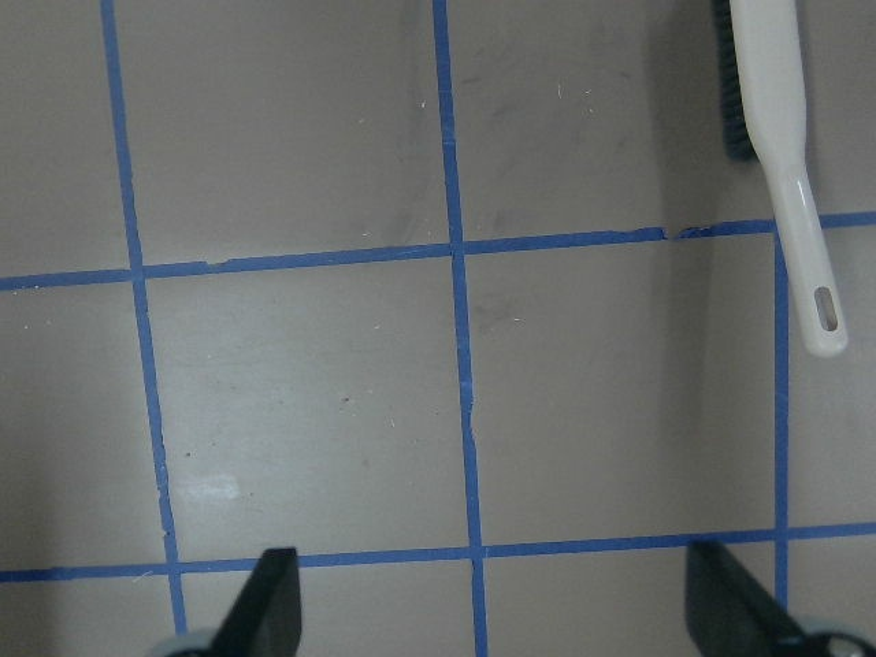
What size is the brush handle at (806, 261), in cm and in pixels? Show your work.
Physical size ≈ 12.2 cm
Edge pixels: (782, 168), (830, 355)
Apparent size = sqrt((830 - 782)^2 + (355 - 168)^2) = 193 px
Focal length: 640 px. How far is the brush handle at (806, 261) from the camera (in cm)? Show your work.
Distance from the camera = focal length * physical size / apparent size = 640 * 12.2 / 193 = 40.5 cm
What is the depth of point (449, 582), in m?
0.51
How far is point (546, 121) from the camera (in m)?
0.46
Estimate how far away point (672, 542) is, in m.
0.50
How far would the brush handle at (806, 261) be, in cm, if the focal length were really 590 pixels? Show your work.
Distance from the camera = focal length * physical size / apparent size = 590 * 12.2 / 193 = 37.3 cm
